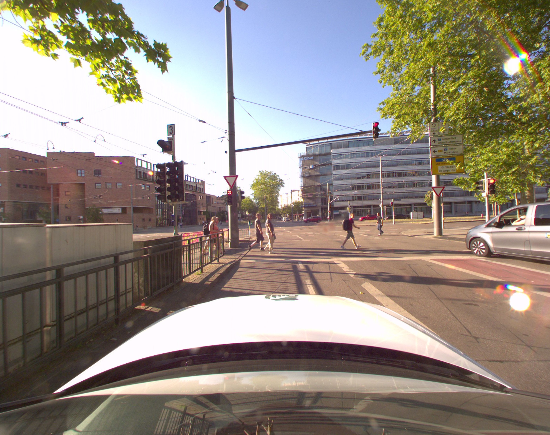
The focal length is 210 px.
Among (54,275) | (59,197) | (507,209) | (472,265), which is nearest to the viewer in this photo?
(54,275)

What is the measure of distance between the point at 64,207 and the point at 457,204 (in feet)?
363

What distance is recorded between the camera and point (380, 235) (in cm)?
1568

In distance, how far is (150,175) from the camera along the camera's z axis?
6343 centimetres

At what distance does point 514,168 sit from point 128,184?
234 ft

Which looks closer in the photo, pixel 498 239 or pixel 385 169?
pixel 498 239

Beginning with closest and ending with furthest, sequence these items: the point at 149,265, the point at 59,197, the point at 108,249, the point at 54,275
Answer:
the point at 54,275 → the point at 108,249 → the point at 149,265 → the point at 59,197

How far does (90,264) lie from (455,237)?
16.8 meters

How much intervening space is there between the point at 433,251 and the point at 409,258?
226 centimetres

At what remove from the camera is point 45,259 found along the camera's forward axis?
219cm

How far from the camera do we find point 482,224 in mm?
7358

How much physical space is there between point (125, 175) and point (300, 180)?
5059cm

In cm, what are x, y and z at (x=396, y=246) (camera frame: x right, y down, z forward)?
(593, 149, 1041)

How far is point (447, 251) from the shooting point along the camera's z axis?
8560mm

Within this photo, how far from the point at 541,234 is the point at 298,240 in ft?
32.5

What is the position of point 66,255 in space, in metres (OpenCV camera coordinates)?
(-2.48, 0.45, 2.40)

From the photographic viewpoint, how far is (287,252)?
9255mm

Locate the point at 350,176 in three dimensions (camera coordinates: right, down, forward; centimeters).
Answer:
(2207, -1212, 6301)

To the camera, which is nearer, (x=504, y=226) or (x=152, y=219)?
(x=504, y=226)

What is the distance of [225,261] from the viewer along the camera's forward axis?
709cm

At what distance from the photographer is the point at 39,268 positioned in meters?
1.97

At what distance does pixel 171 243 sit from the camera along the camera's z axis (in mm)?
4213
